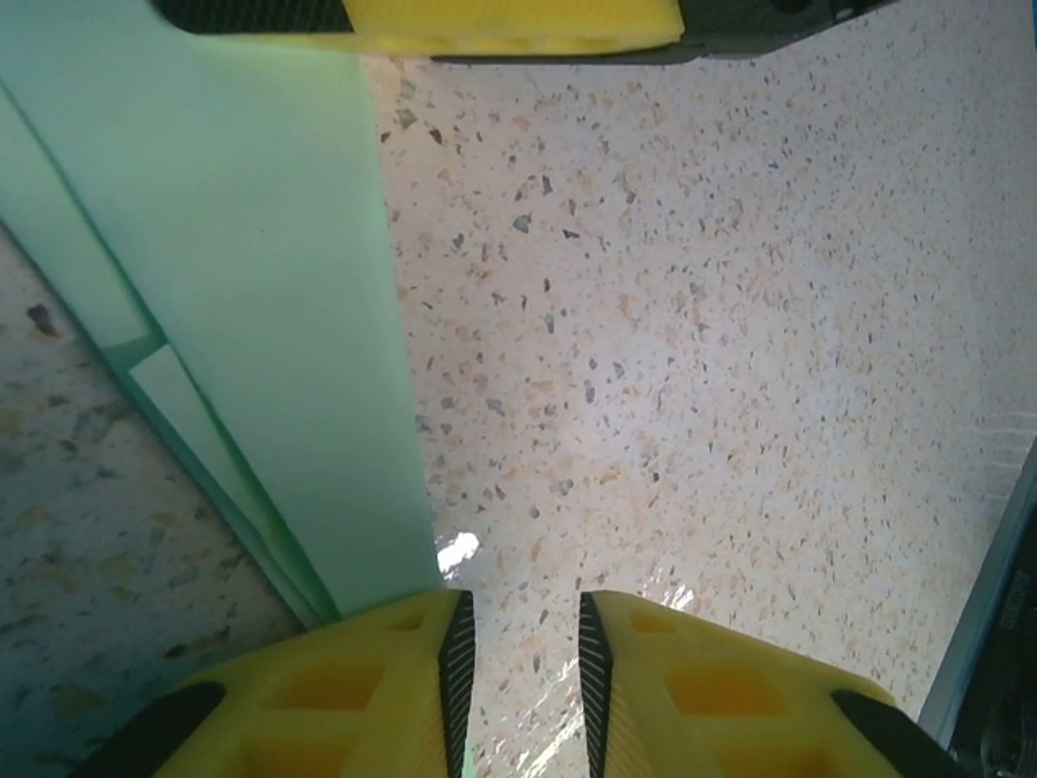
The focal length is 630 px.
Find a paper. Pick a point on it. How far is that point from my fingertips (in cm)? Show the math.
Where the fingertips would meet: at (527, 619), depth ≈ 9.3 cm
Paper: at (217, 162), depth ≈ 7.7 cm
Ahead = object depth − fingertip depth = 7.7 − 9.3 = -1.6 cm
Right of the fingertips ≈ -3.8 cm
Down from the fingertips ≈ -6.2 cm
Straight-line distance = √(ahead² + right² + down²) = √((-1.6)² + (-3.8)² + (-6.2)²) = 7.4 cm
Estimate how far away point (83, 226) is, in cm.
6.8
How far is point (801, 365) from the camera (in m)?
0.182
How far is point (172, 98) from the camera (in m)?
0.074
